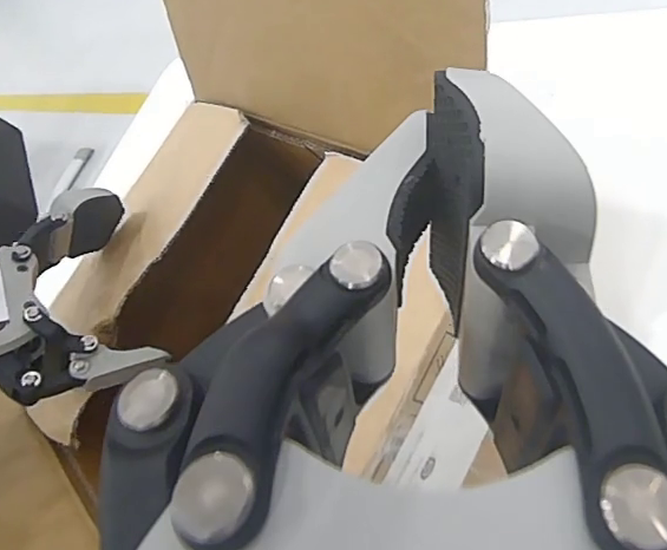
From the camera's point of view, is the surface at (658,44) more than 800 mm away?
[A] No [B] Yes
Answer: [A]
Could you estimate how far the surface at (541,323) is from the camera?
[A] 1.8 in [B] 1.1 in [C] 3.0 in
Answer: [C]
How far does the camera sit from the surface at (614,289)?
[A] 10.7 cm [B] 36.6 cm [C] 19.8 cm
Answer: [B]
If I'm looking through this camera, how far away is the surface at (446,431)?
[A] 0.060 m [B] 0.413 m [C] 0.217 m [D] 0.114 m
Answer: [B]
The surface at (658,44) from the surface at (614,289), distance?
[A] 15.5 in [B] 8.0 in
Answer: [B]
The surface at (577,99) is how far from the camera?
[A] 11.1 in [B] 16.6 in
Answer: [B]
